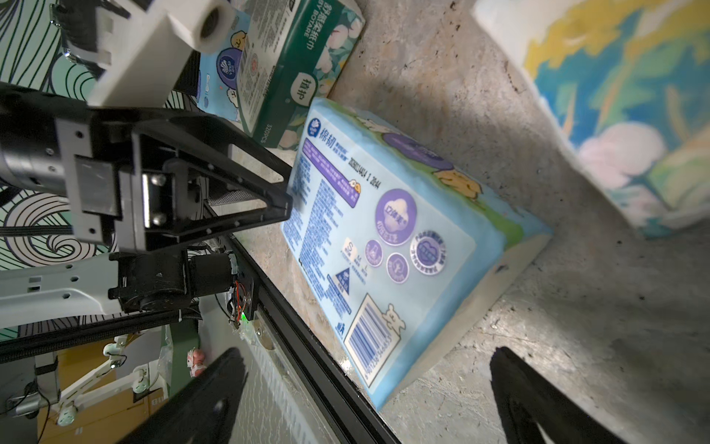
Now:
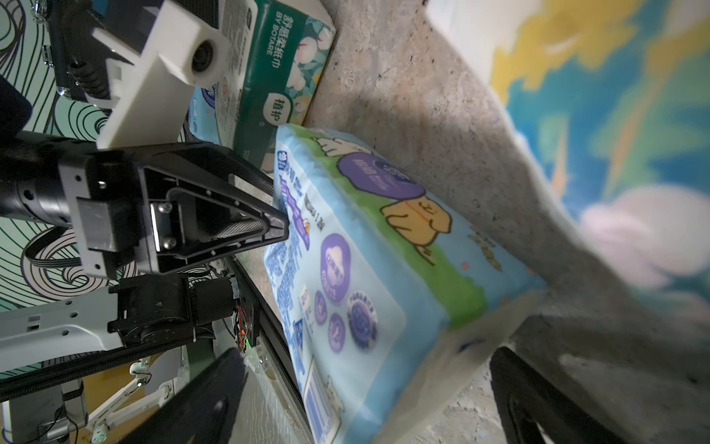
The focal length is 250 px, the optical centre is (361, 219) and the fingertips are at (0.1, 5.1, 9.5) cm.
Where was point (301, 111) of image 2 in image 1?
[324, 93]
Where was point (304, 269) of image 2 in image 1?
[346, 225]
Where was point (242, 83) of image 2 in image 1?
[276, 60]
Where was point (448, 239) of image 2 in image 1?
[485, 197]
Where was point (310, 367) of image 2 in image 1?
[361, 304]
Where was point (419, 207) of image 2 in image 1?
[455, 175]
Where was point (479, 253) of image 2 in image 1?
[508, 207]
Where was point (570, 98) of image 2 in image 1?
[578, 73]
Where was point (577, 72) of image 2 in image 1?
[584, 57]
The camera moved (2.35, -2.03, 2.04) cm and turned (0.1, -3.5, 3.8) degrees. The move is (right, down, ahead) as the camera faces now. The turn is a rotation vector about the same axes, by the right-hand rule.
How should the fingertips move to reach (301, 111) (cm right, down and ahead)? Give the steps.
Same point in image 1: (324, 93)
Lens distortion: small
With the camera's turn undone = (324, 93) rotated by (-0.1, 3.5, -3.8) degrees = (331, 97)
Parallax in x = 331 - 301 = 30 px
Pixels from centre = 331 - 361 = -30 px
Depth = (focal length · move right - pixels from centre · move ahead) / parallax = (250 · 2.35 - (-30) · 2.04) / 30 = (587.5 - (-61.2)) / 30 = 648.7 / 30 = 21.6 cm
Right of the camera ≈ -5.2 cm
Down from the camera ≈ -8.7 cm
From the fingertips = (right, down, depth) - fingertips = (-5.2, -8.7, 21.6) - (0.1, 5.1, 9.5) = (-5.3, -13.8, 12.1) cm
Between the fingers? no
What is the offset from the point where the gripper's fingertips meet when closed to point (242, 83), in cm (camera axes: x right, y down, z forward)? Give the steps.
Same point in image 1: (276, 60)
Lens distortion: small
With the camera's turn undone = (276, 60) rotated by (-0.1, 3.5, -3.8) degrees = (283, 69)
Parallax in x = 283 - 242 = 41 px
Pixels from centre = 283 - 361 = -78 px
Depth = (focal length · move right - pixels from centre · move ahead) / parallax = (250 · 2.35 - (-78) · 2.04) / 41 = (587.5 - (-159.12)) / 41 = 746.62 / 41 = 18.2 cm
Right of the camera ≈ -8.7 cm
Down from the camera ≈ -9.3 cm
From the fingertips = (right, down, depth) - fingertips = (-8.7, -9.3, 18.2) - (0.1, 5.1, 9.5) = (-8.8, -14.4, 8.7) cm
Between the fingers? no
